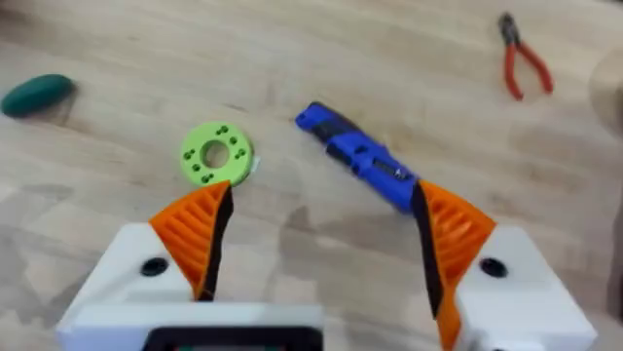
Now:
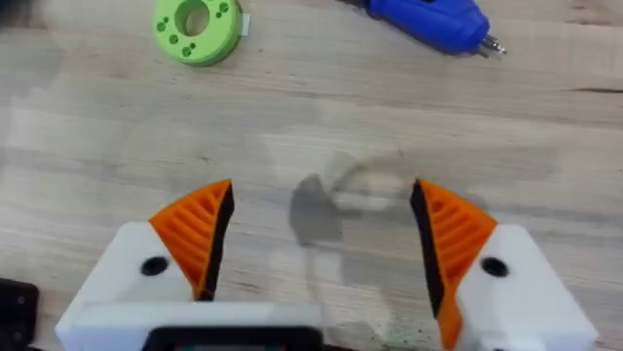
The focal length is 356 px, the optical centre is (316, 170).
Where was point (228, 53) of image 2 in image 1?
[237, 183]
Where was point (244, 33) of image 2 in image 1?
[253, 170]
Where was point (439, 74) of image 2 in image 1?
[396, 228]
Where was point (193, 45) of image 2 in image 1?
[211, 175]
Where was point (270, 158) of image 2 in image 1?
[257, 274]
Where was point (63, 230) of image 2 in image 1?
[51, 314]
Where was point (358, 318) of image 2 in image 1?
out of view
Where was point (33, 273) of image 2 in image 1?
out of view
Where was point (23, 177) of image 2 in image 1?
[22, 259]
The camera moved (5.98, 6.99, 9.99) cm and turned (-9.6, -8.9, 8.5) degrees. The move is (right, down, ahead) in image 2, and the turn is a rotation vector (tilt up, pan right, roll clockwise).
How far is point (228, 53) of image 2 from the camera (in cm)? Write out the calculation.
In image 1: (237, 183)
Lens distortion: small
Corrected for the turn = (237, 183) rotated by (9.6, 8.9, -8.5) degrees = (292, 131)
Shift in y = 131 - 53 = 78 px
Pixels from centre = 131 - 170 = -39 px
Depth = (focal length × move down - pixels from centre × move ahead) / shift = (356 × 6.99 - (-39) × 9.99) / 78 = (2488.44 - (-389.61)) / 78 = 2878.05 / 78 = 36.9 cm
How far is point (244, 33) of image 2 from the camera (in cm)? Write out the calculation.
In image 1: (253, 170)
Lens distortion: small
Corrected for the turn = (253, 170) rotated by (9.6, 8.9, -8.5) degrees = (305, 116)
Shift in y = 116 - 33 = 83 px
Pixels from centre = 116 - 170 = -54 px
Depth = (focal length × move down - pixels from centre × move ahead) / shift = (356 × 6.99 - (-54) × 9.99) / 83 = (2488.44 - (-539.46)) / 83 = 3027.9 / 83 = 36.5 cm
